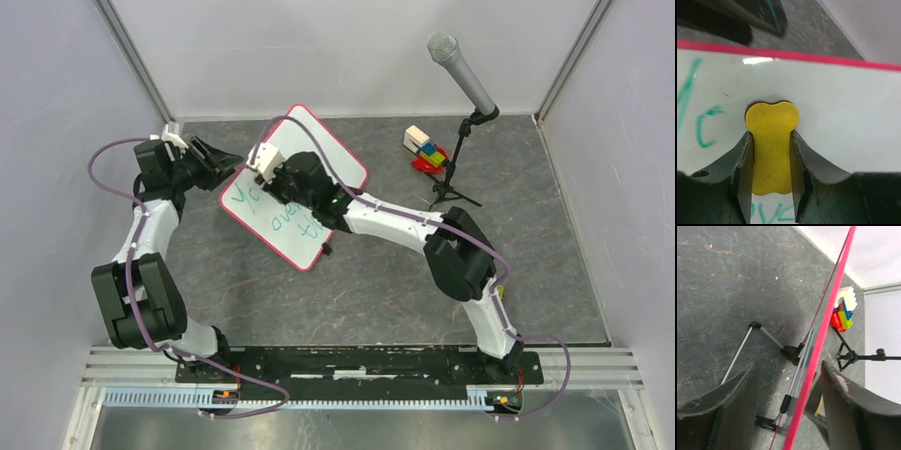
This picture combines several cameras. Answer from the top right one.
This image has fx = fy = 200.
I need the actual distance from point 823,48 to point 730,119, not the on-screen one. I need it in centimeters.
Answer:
35.4 cm
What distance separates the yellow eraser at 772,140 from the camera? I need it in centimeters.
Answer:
13.7 cm
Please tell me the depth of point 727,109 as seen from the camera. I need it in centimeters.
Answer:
14.9 cm
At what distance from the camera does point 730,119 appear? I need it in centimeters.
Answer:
15.2 cm
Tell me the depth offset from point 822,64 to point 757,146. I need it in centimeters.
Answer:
-2.8 cm
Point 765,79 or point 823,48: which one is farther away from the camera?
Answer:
Point 823,48
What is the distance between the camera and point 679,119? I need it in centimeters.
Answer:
13.8 cm
